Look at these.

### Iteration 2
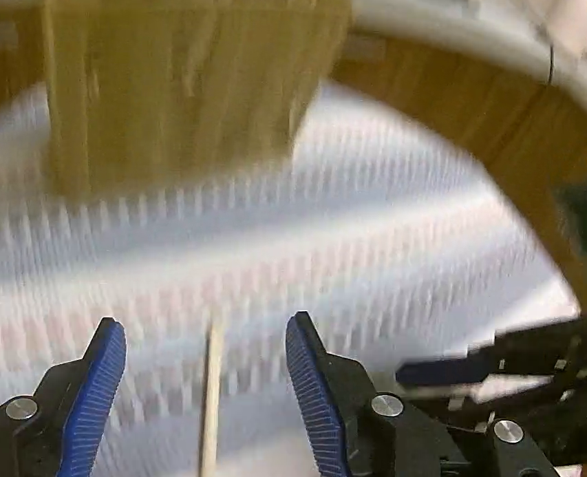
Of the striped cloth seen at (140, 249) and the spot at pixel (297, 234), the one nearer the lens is the striped cloth seen at (140, 249).
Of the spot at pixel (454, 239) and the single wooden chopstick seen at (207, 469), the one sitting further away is the spot at pixel (454, 239).
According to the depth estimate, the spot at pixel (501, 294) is 33.7 cm from the camera.
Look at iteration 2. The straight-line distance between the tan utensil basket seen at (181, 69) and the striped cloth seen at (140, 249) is 11.0 cm.

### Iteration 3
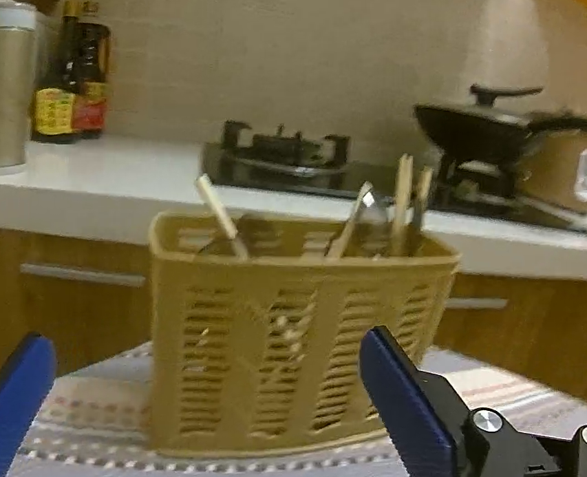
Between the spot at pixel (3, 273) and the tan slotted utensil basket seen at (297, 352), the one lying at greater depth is the spot at pixel (3, 273).
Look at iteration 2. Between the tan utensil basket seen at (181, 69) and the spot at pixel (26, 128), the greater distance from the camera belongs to the spot at pixel (26, 128).
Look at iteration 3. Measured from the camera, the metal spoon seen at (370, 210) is 28.1 cm away.
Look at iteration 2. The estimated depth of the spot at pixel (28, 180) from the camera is 24.3 cm.
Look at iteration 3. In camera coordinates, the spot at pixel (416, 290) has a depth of 24.5 cm.
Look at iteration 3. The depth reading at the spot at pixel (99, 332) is 43.7 cm.
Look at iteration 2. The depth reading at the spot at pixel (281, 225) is 29.5 cm.
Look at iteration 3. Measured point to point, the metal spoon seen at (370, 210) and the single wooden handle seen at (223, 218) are 9.9 cm apart.
